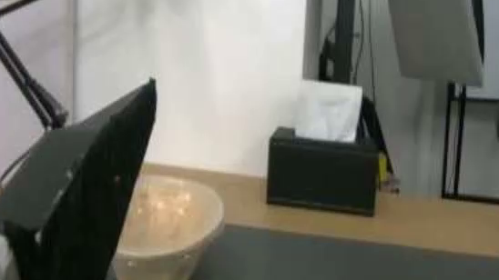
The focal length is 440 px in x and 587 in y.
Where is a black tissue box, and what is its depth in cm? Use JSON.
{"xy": [317, 175], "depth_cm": 79.6}
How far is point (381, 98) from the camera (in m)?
3.053
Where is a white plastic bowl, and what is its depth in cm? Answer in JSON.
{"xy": [174, 214], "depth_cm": 59.5}
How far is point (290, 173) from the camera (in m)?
0.800
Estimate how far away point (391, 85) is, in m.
3.039
